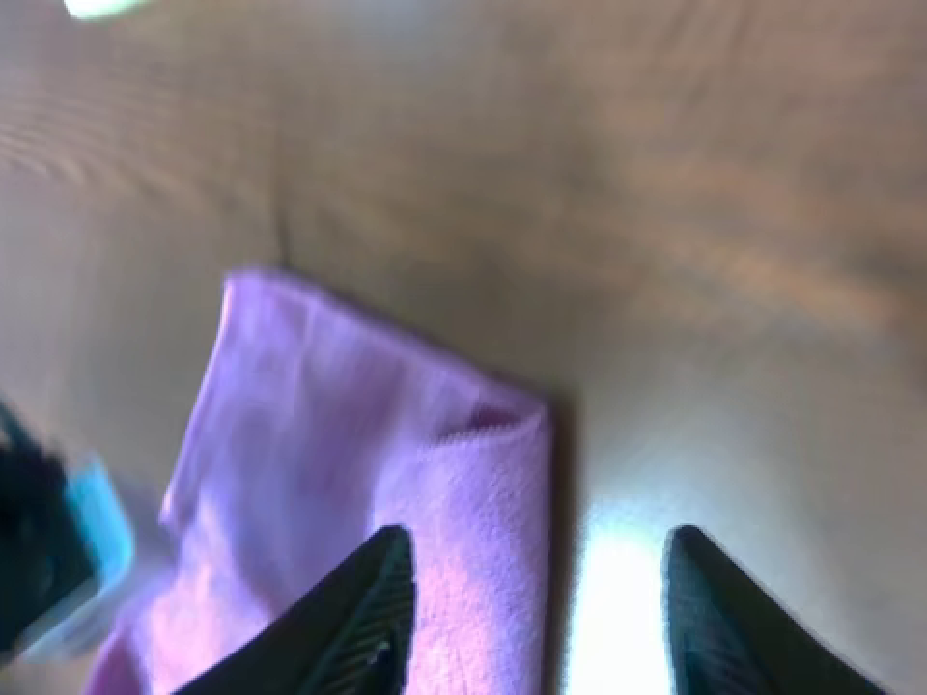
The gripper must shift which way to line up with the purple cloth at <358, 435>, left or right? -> Left.
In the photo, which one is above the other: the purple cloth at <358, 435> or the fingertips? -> The purple cloth at <358, 435>.
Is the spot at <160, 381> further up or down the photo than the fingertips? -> Up.
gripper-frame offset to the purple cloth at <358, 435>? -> Left: 7.4cm; down: 7.0cm; forward: 14.8cm.
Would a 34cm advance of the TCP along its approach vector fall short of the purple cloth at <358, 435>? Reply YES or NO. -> NO.
